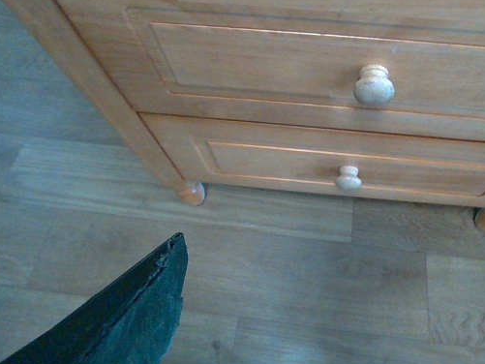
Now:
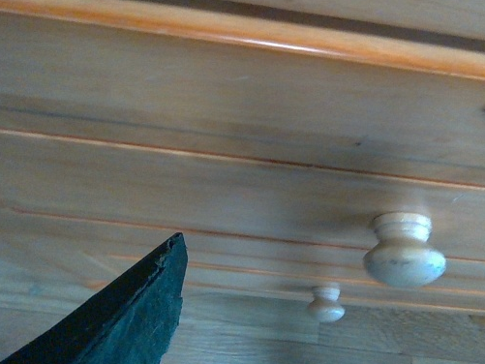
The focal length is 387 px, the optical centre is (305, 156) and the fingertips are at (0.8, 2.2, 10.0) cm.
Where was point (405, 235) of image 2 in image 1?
[372, 73]
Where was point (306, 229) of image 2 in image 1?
[325, 88]
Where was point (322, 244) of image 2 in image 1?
[337, 104]
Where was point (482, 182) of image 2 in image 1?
[401, 36]
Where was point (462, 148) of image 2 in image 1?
[382, 13]
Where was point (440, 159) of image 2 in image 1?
[376, 21]
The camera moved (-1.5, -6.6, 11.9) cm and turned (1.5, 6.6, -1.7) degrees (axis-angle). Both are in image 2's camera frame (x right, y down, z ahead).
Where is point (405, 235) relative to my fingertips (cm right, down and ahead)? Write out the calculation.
In image 1: (372, 73)
Lens distortion: small
Corrected for the turn = (372, 73) rotated by (-1.5, -6.6, 1.7) degrees = (329, 86)
Disparity in y = 86 - 235 = -149 px
Pixels from centre = 86 - 156 = -70 px
Depth = (focal length · move down - pixels from centre · move ahead) / disparity = (387 · (-6.6) - (-70) · 11.9) / (-149) = (-2554.2 - (-833)) / (-149) = -1721.2 / (-149) = 11.6 cm
Right of the camera = (x - centre x) · depth / focal length = (405 - 305) · 11.6 / 387 = 3.0 cm
Down from the camera = (y - centre y) · depth / focal length = (235 - 156) · 11.6 / 387 = 2.4 cm
Offset = (right, down, depth) - fingertips = (3.0, 2.4, 11.6) - (0.8, 2.2, 10.0) = (2.2, 0.2, 1.6) cm
Between the fingers? maybe
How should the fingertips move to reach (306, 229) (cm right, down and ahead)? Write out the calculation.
In image 1: (325, 88)
Lens distortion: small
Corrected for the turn = (325, 88) rotated by (-1.5, -6.6, 1.7) degrees = (282, 98)
Disparity in y = 98 - 229 = -131 px
Pixels from centre = 98 - 156 = -58 px
Depth = (focal length · move down - pixels from centre · move ahead) / disparity = (387 · (-6.6) - (-58) · 11.9) / (-131) = (-2554.2 - (-690.2)) / (-131) = -1864 / (-131) = 14.2 cm
Right of the camera = (x - centre x) · depth / focal length = (306 - 305) · 14.2 / 387 = 0.0 cm
Down from the camera = (y - centre y) · depth / focal length = (229 - 156) · 14.2 / 387 = 2.7 cm
Offset = (right, down, depth) - fingertips = (0.0, 2.7, 14.2) - (0.8, 2.2, 10.0) = (-0.8, 0.5, 4.2) cm
Between the fingers? no
